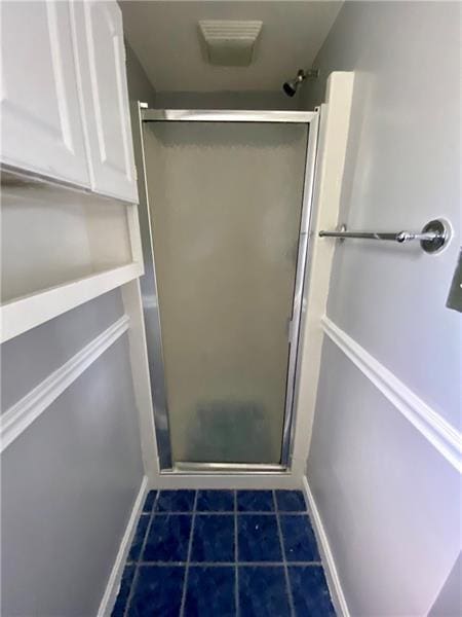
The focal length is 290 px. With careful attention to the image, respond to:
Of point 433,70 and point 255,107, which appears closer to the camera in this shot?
point 433,70

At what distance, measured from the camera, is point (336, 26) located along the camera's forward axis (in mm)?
1256

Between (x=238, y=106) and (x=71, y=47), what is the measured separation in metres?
1.62

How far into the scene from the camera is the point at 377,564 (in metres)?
0.90

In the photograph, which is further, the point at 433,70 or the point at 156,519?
the point at 156,519

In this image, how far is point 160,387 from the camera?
1.56 metres

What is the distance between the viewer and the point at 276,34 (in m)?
1.38

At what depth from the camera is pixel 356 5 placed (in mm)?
1052

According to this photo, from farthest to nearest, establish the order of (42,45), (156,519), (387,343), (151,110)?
(156,519) → (151,110) → (387,343) → (42,45)

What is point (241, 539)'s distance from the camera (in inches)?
56.4

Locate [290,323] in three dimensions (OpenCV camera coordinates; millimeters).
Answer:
(305, 77, 1497)

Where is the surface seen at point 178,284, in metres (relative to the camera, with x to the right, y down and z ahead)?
(-0.27, -0.12, 1.47)

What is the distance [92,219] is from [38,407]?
72 cm

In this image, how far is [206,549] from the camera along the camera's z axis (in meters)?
1.39

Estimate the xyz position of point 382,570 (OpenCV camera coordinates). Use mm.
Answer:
(453, 782, 867)

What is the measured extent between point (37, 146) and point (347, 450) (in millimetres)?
1305

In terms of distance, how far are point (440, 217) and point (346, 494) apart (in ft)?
3.43

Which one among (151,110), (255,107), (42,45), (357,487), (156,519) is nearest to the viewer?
(42,45)

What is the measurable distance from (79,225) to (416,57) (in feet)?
3.67

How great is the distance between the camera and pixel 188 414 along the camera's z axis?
169cm

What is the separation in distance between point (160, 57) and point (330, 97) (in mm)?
1035

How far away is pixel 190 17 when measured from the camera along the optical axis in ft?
4.19

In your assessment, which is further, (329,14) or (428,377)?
(329,14)
